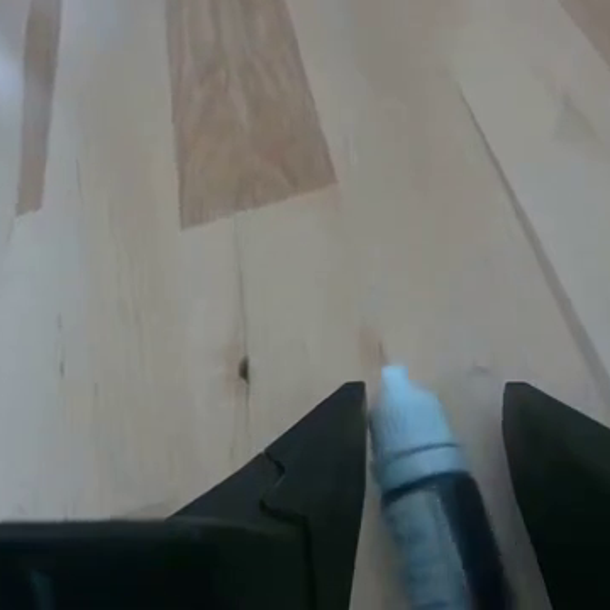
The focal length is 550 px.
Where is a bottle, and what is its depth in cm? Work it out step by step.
Location: (432, 500)
Endpoints: (384, 504), (474, 479)
Span in pixels = √((474 − 384)² + (504 − 479)²) = 93 px
Physical span ≈ 1.8 cm
Depth = focal length × physical span ÷ span in pixels = 550 × 1.8 ÷ 93 = 10.6 cm
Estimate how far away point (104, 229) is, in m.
0.160
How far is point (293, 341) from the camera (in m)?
0.132
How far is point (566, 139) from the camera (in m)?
0.151
